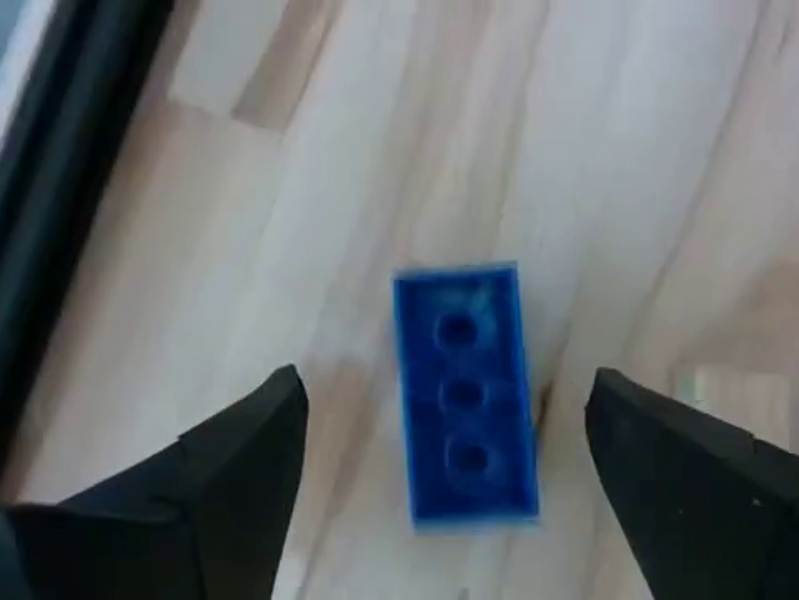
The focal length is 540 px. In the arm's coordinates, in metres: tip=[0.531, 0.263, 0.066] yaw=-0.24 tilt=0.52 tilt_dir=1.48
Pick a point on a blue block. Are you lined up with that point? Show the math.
Blue block: at (461, 357)
Where the gripper would land: (444, 398)
Error right in the image ≈ 0.005 m
Error up in the image ≈ 0.010 m
Image right, in the arm's axes = (cos(yaw), sin(yaw)) = (cos(-0.24), sin(-0.24)) = (0.971, -0.238)
Image up, in the arm's axes = (-sin(yaw), cos(yaw)) = (0.238, 0.971)
Move = error right × image right + error up × image up = 0.005 × (0.971, -0.238) + 0.010 × (0.238, 0.971) = (0.007, 0.009) m
New position = tip + move = (0.531, 0.263) + (0.007, 0.009) = (0.538, 0.272) m
Distance to move = √(0.007² + 0.009²) = 0.011 m
Lined up (within 0.02 m)? 0.011 < 0.02, so yes
